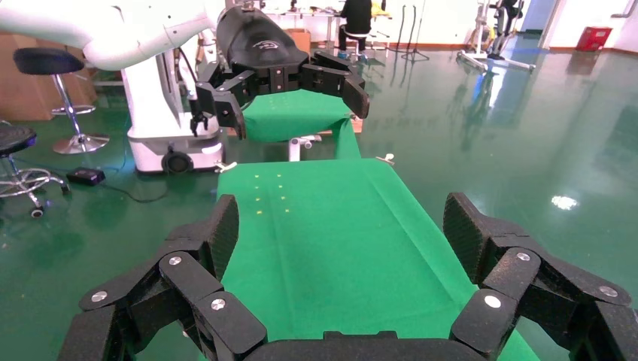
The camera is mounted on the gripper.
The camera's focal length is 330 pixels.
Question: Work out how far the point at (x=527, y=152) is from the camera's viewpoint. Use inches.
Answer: It's about 94.4in away.

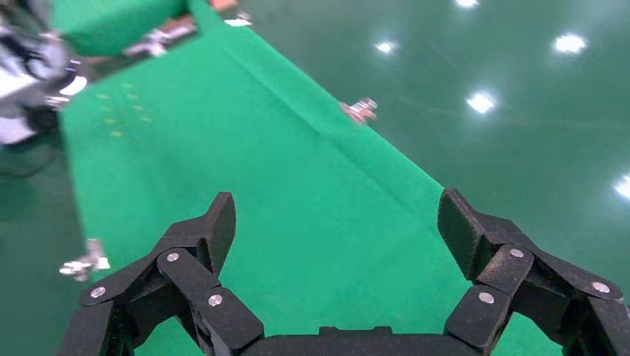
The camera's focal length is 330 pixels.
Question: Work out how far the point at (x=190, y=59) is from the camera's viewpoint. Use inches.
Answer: It's about 35.2in away.

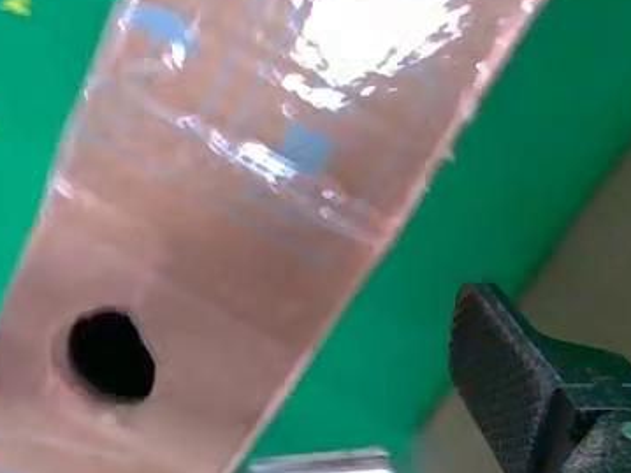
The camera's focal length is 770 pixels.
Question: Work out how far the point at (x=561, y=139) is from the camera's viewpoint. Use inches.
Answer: It's about 13.9in away.

